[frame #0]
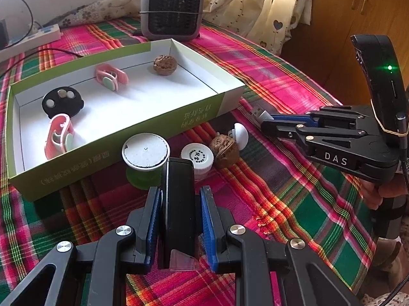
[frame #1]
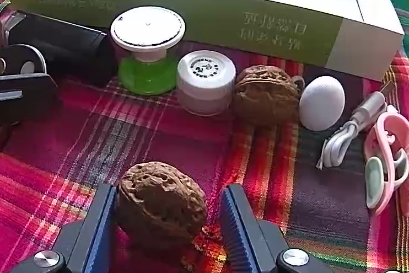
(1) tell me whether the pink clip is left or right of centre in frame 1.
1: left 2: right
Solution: 2
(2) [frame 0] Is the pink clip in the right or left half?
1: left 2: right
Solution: 1
